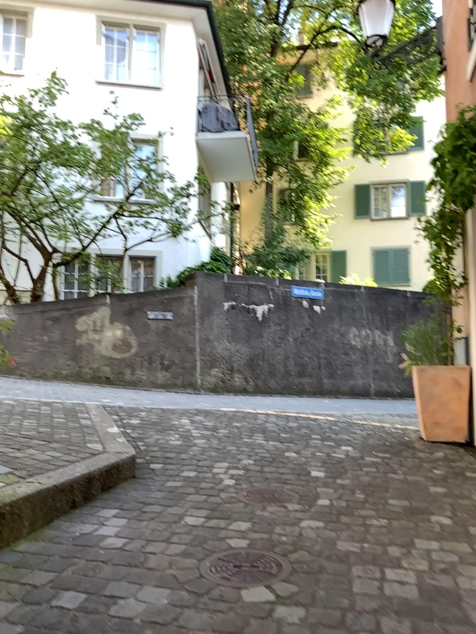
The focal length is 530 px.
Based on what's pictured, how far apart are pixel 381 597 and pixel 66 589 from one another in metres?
0.94

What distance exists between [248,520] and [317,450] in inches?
56.2

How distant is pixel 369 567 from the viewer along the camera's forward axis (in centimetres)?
174

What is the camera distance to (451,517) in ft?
7.39

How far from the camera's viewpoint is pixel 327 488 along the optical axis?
2.67 m

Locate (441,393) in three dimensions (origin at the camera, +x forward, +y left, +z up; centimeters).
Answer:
(435, -167, -65)

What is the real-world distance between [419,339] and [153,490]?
2.95m

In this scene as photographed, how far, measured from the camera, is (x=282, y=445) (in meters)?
3.65

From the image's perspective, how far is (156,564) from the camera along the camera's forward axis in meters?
1.76

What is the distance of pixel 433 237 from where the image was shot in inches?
180

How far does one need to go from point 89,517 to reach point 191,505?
442 mm

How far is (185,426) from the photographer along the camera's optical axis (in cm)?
428

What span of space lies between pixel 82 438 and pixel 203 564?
1.55m

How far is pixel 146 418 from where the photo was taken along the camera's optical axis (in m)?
4.48

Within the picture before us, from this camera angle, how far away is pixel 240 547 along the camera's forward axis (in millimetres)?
1908

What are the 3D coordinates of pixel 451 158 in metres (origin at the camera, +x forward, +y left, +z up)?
(3.84, -1.54, 1.14)

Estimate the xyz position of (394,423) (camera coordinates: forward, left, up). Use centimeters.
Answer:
(488, -144, -100)
